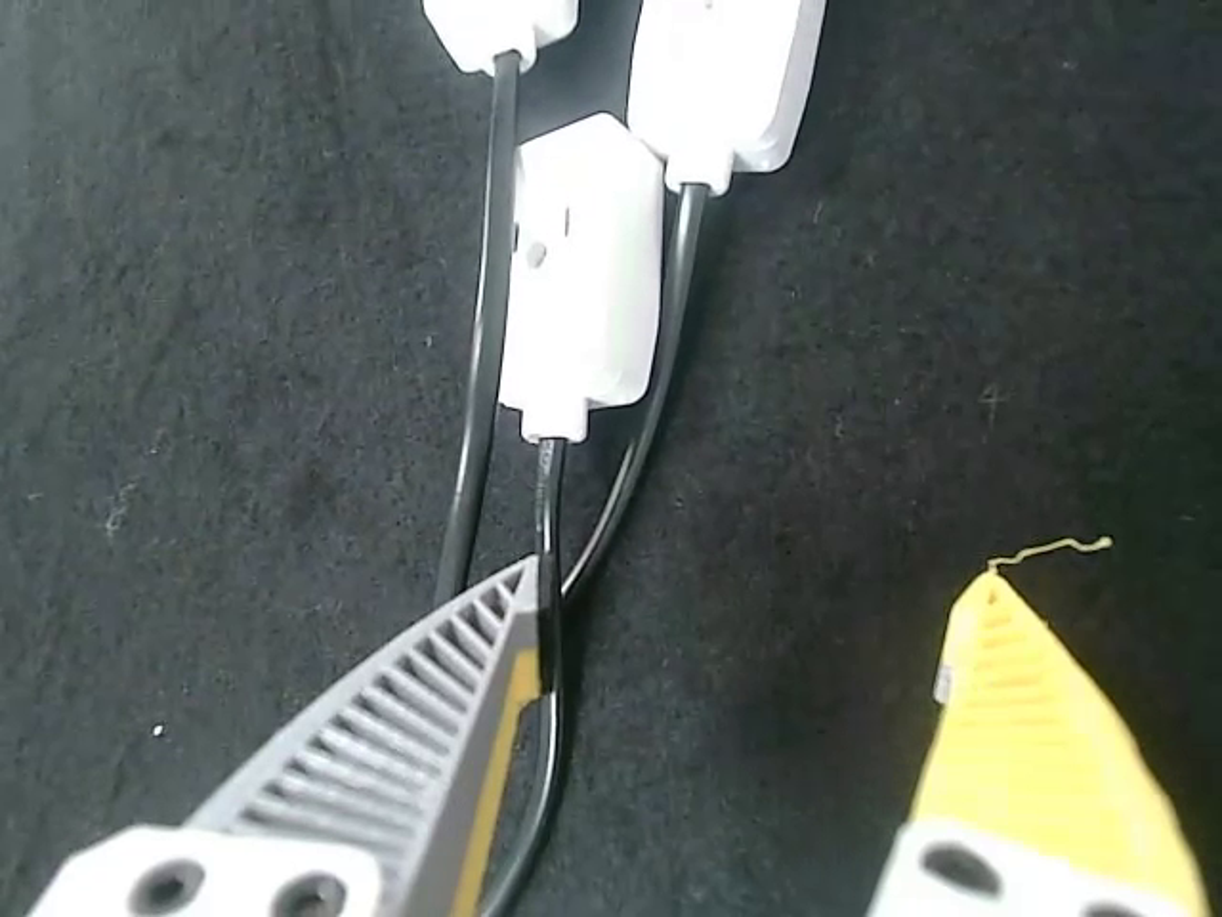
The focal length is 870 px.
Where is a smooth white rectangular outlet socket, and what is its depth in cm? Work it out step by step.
Pixel: (587, 249)
Edge pixels: (572, 440), (598, 116)
Span in pixels = sqrt((598 - 572)**2 + (440 - 116)**2) = 325 px
Real span ~ 5.8 cm
Distance from the camera = focal length * real span / span in pixels = 870 * 5.8 / 325 = 15.5 cm
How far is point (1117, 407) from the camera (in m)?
0.135
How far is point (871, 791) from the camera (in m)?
0.136
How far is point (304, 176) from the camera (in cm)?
21.1
